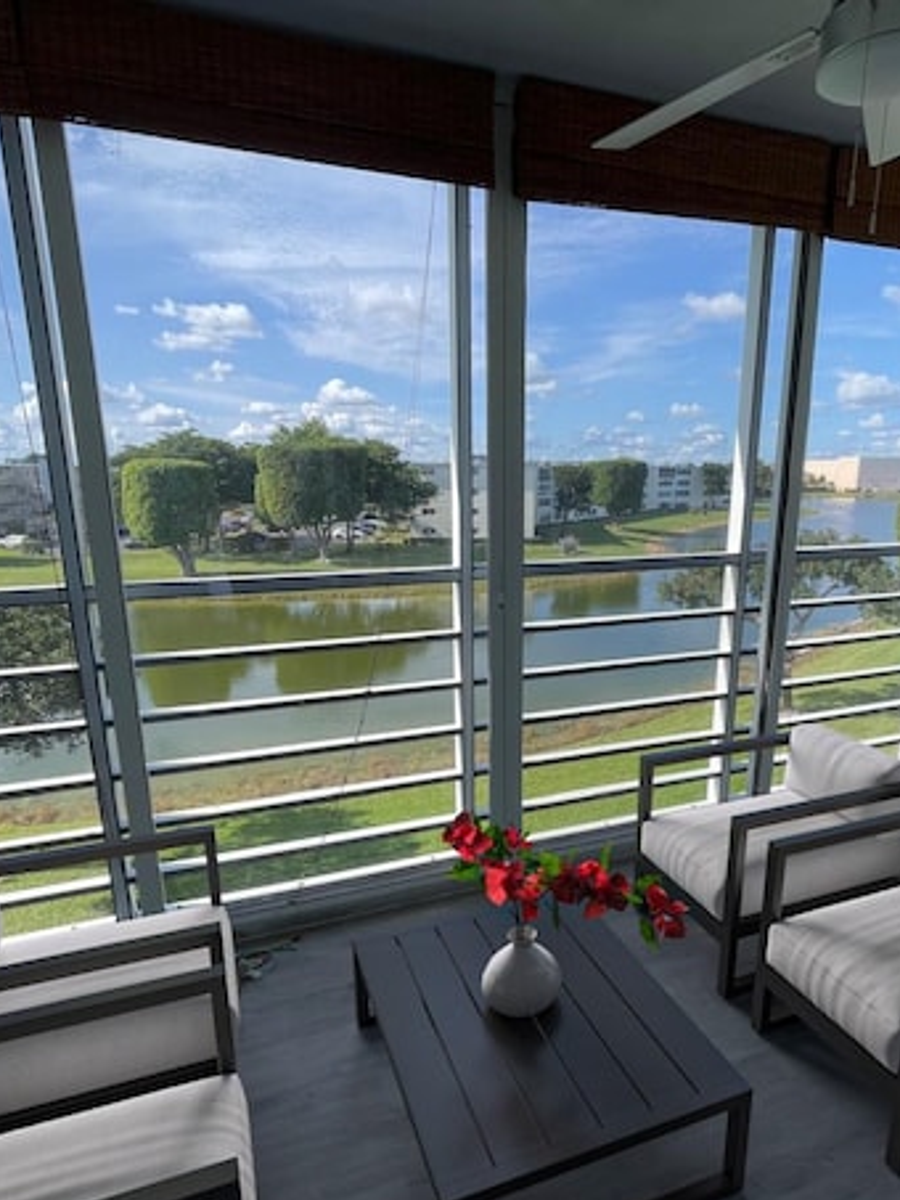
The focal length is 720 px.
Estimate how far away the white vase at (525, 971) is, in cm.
174.7
